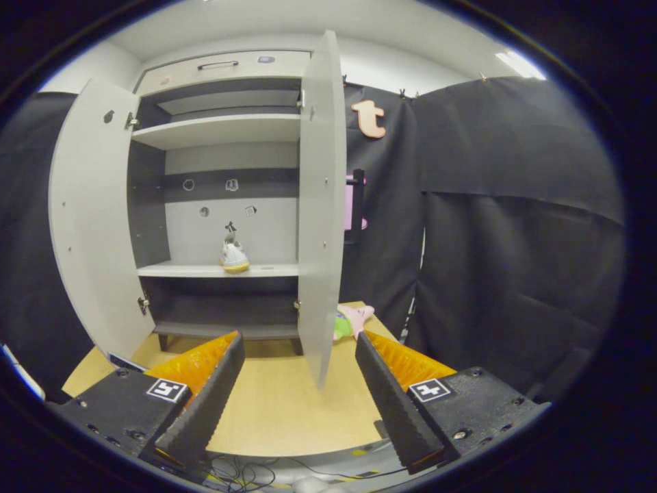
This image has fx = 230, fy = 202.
The camera sees point column 424, row 331 at a depth of 1.20m.
The camera sees point column 173, row 217 at a depth of 0.65m.
The camera sees point column 131, row 263 at a depth of 0.40m.
The camera sees point column 353, row 409 at a depth of 0.41m.
The camera sees point column 150, row 221 at a depth of 0.52m.
